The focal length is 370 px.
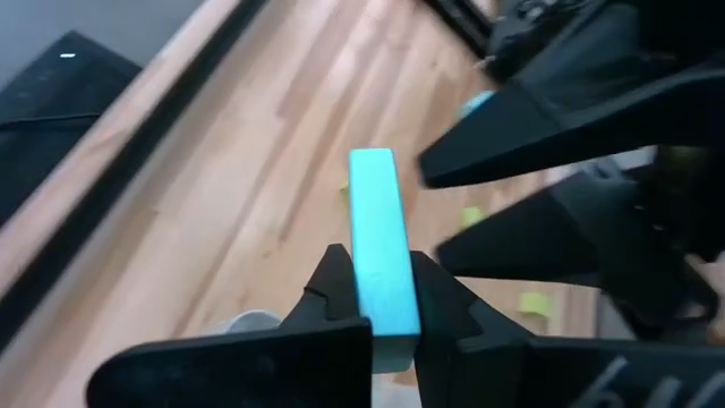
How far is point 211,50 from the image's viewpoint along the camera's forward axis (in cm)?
35.2

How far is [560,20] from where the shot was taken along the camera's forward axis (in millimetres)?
531

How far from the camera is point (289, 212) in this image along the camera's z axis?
0.376 metres

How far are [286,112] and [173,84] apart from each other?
11.2cm

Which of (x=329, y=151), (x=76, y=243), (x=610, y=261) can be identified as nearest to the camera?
(x=610, y=261)

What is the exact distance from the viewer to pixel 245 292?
0.336m

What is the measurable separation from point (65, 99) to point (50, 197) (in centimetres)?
40.4

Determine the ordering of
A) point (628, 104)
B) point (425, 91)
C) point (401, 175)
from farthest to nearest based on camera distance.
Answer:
point (425, 91) > point (401, 175) > point (628, 104)

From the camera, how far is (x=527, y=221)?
13.6 cm

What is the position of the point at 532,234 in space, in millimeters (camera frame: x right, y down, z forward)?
(61, 10, 132)

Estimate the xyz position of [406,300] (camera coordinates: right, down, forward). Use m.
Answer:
(0.010, 0.022, 0.086)

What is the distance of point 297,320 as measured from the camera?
0.068 m

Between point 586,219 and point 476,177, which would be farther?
point 586,219

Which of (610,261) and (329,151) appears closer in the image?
(610,261)

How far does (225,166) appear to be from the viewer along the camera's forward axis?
349 mm

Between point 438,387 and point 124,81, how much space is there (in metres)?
0.719

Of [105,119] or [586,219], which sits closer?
[586,219]

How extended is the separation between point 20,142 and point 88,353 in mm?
434

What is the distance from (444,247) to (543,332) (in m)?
0.534

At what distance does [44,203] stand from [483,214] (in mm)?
497

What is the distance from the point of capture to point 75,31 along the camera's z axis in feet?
2.002

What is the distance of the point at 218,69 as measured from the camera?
1.190 feet

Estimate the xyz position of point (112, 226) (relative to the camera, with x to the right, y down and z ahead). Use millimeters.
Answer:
(-200, 15, 289)
